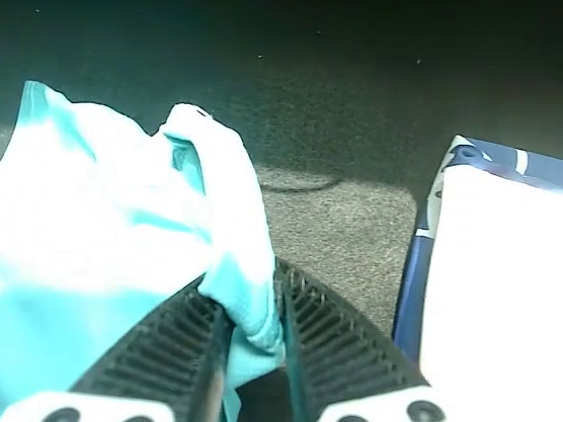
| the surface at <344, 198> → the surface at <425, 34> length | 4.2 inches |
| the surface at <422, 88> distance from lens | 10.3 inches |
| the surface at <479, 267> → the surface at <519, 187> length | 1.7 inches |
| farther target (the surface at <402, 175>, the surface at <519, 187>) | the surface at <402, 175> |
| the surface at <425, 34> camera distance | 10.4 inches |
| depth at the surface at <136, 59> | 10.3 inches |
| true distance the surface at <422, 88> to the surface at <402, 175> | 2.0 inches |
